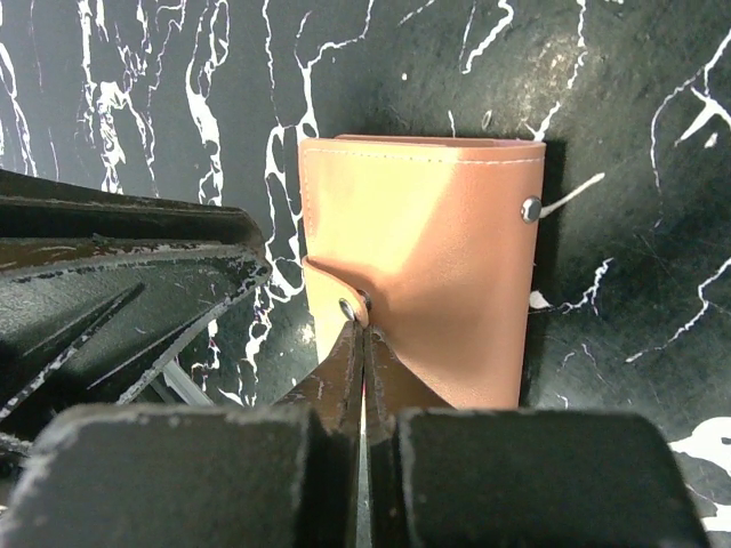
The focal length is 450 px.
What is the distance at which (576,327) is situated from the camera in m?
0.125

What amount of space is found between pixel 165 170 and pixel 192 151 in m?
0.030

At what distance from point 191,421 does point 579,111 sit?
0.110m

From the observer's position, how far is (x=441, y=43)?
4.79 inches

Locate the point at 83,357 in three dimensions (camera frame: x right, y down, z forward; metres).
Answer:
(-0.081, 0.022, 0.126)

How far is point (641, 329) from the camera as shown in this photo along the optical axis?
0.115 meters

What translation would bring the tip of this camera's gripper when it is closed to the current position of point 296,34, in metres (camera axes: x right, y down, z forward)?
(-0.023, -0.102, 0.001)

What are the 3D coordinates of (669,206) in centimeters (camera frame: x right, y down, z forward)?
(6.9, -1.7, 10.2)

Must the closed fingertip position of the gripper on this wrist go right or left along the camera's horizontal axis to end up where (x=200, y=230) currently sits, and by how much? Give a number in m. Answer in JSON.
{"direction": "left", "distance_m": 0.051}

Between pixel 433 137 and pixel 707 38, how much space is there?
64mm

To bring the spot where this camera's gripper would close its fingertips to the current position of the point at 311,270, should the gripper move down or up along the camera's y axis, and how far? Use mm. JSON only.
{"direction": "up", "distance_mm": 22}

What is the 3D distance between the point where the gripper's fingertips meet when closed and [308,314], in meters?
0.053

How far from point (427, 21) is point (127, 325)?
11.9cm

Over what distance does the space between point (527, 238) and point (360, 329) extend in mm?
56

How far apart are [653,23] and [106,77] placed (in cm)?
24.8

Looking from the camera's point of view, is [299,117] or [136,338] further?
[299,117]

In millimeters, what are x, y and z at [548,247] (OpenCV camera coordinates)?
(49, -9, 123)

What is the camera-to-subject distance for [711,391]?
0.361ft

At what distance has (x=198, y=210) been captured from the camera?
0.136 m

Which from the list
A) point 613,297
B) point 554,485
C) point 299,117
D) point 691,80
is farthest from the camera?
point 299,117

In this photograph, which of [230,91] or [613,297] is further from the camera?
[230,91]

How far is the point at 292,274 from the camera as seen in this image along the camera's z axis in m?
0.193

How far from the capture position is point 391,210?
12.6 cm

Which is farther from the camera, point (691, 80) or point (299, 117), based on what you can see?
point (299, 117)

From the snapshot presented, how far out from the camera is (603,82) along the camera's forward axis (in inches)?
4.02

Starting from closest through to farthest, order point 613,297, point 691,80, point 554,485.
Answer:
point 554,485
point 691,80
point 613,297

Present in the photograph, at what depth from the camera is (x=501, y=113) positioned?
118mm
